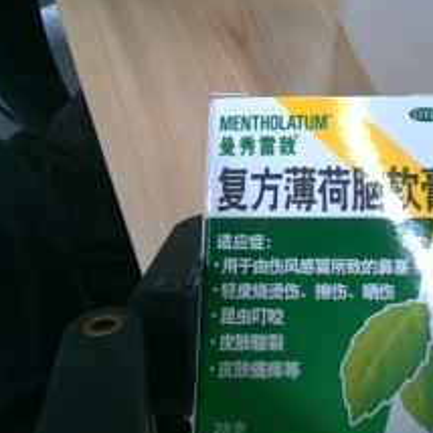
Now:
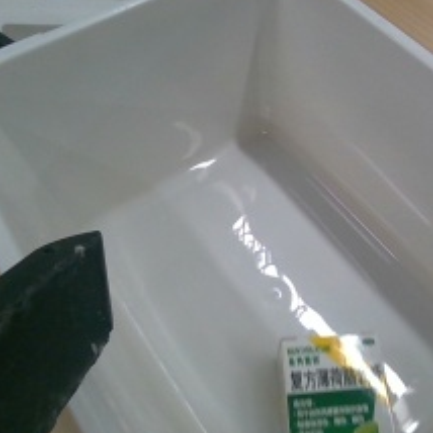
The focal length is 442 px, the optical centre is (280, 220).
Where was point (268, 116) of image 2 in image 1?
out of view
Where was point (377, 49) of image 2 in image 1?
out of view
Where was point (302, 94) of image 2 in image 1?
out of view
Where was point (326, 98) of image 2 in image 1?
out of view
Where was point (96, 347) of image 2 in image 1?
on the gripper
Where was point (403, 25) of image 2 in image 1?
out of view
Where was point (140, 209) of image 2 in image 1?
out of view
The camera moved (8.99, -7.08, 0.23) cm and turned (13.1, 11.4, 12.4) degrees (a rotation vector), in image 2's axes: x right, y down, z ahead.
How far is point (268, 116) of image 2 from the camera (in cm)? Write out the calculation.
In image 1: out of view, so can't triangulate
Estimated depth ≈ 31.6 cm
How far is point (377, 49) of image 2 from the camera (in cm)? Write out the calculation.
In image 1: out of view, so can't triangulate
Estimated depth ≈ 22.6 cm
